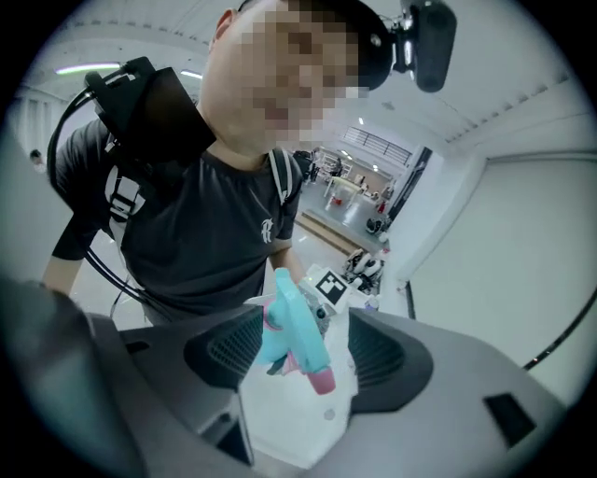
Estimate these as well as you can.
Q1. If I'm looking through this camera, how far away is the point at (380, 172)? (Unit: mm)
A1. Close to 5290 millimetres.

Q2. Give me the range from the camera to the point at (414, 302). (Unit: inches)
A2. Around 56.0 inches.

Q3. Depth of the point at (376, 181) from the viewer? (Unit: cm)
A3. It's roughly 553.5 centimetres from the lens.

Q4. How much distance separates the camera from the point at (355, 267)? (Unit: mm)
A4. Close to 2199 millimetres.

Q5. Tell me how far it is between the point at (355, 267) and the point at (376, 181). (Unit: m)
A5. Best guess: 5.089 metres.

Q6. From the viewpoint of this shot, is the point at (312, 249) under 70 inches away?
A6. No.

